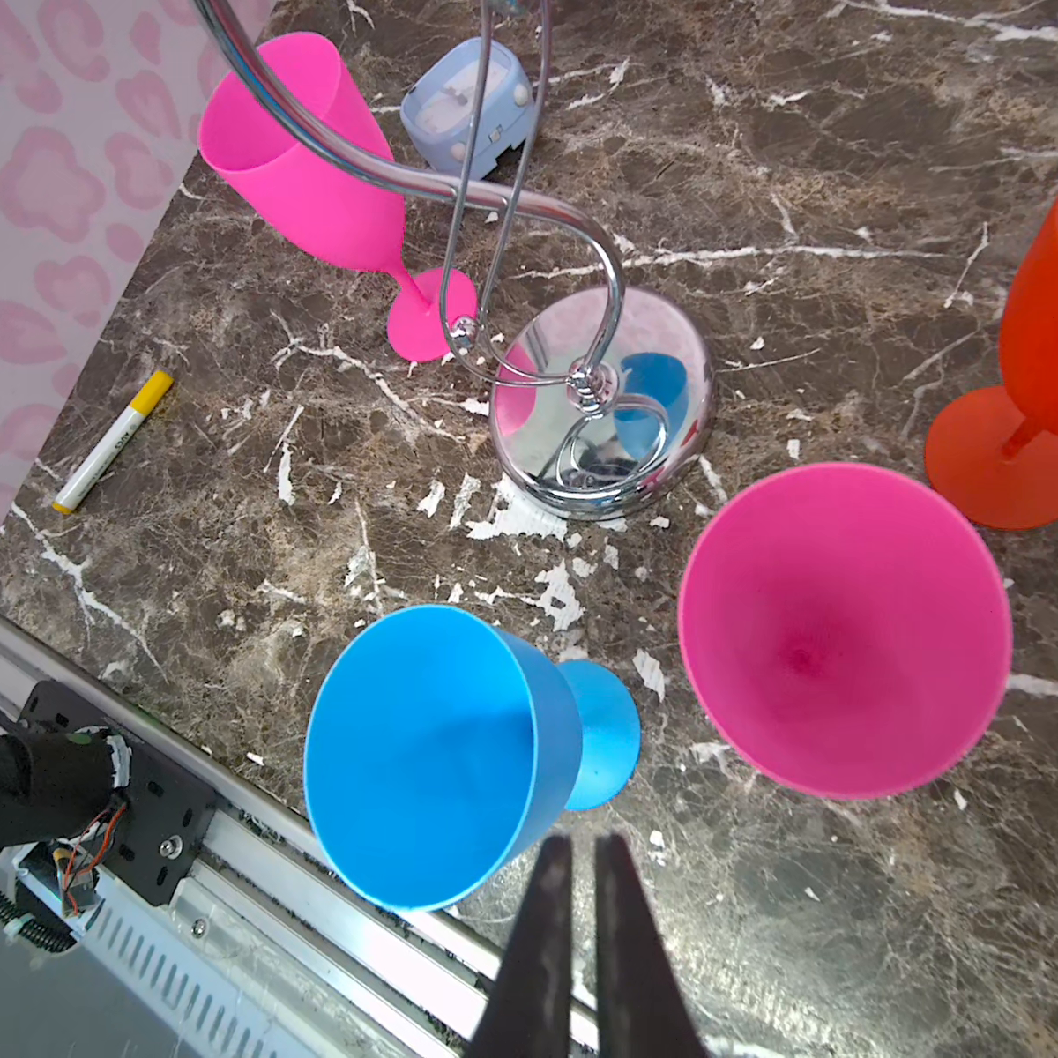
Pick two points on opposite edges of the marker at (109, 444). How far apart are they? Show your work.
Actual span ≈ 13.8 cm
Endpoints: (58, 511), (165, 373)
Span in the image = sqrt((165 - 58)^2 + (511 - 373)^2) = 175 px
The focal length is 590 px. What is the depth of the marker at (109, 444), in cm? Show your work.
Distance = focal length * actual span / span in the image = 590 * 13.8 / 175 = 46.5 cm
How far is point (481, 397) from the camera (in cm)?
41.5
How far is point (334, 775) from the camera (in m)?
0.203
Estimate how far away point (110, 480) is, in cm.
50.3
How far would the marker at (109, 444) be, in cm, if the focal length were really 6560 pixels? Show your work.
Distance = focal length * actual span / span in the image = 6560 * 13.8 / 175 = 517.3 cm
